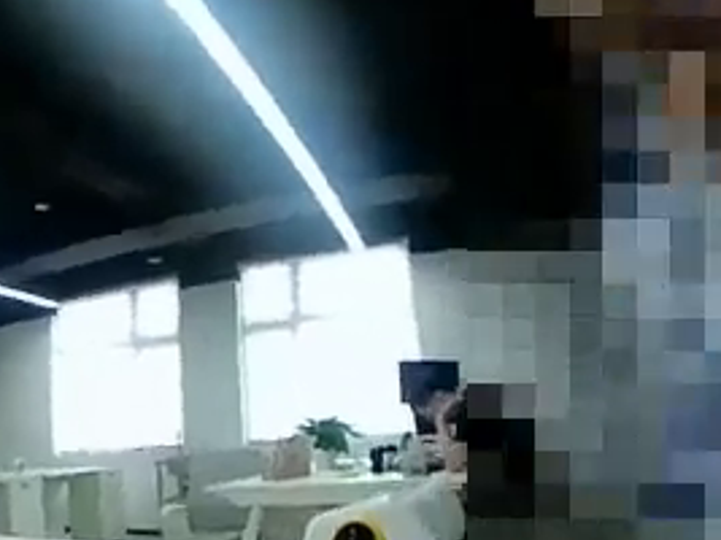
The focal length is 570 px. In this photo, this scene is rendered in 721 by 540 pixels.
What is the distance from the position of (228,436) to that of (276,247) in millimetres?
1687

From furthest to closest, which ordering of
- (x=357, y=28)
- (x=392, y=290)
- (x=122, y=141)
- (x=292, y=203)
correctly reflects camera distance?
(x=392, y=290) > (x=292, y=203) > (x=122, y=141) > (x=357, y=28)

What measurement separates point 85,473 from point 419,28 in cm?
414.2

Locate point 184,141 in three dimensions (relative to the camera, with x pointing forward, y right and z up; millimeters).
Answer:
(3179, -986, 781)

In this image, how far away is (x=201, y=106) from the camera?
288.4 cm

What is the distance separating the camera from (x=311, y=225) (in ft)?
15.111

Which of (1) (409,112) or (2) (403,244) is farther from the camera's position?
(2) (403,244)

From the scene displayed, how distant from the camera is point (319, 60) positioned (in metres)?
2.699

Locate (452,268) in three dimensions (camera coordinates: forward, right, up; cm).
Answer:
(496.9, 80.3, 2.9)

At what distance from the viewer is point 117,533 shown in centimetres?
410.2

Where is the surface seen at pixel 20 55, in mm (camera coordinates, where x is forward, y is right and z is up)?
(2066, -1404, 1036)

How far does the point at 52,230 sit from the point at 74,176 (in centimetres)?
83.4

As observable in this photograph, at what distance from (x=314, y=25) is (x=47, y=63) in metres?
1.204

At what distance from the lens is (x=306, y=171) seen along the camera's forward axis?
131.66 inches

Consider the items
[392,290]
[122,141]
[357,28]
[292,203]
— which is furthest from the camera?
[392,290]

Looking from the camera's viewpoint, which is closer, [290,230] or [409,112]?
[409,112]

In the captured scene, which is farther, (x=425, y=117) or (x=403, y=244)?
(x=403, y=244)

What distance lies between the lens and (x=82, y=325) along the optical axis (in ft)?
16.744

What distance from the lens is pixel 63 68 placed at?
2.263 m

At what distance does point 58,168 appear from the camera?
3.070 metres

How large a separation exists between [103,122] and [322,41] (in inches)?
47.84

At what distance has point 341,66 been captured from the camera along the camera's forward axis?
277.4 centimetres

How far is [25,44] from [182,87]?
2.771ft
